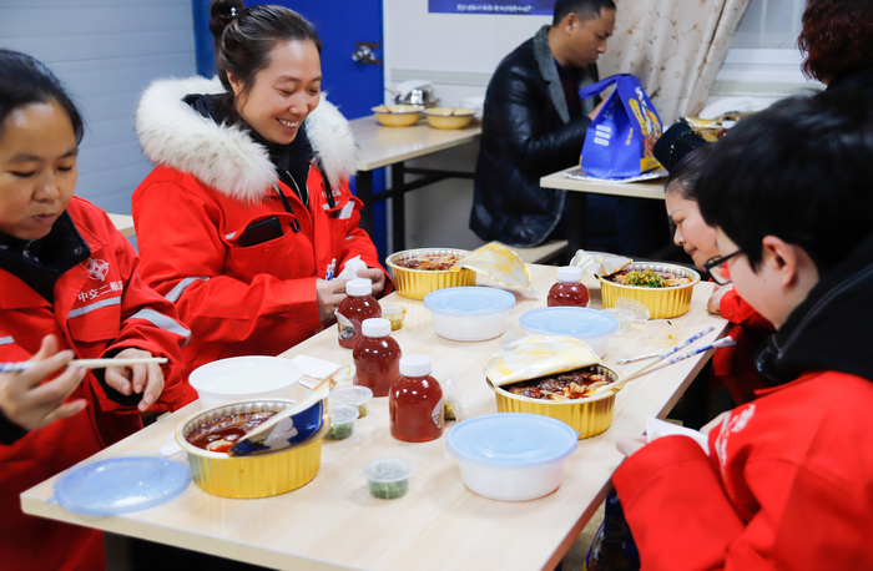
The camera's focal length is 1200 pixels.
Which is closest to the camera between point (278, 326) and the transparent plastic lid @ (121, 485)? Closer: the transparent plastic lid @ (121, 485)
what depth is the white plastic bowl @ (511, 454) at About 1.49 meters.
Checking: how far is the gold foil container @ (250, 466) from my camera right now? Its depth is about 1.47 meters.
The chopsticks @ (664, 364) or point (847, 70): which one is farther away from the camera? Looks like point (847, 70).
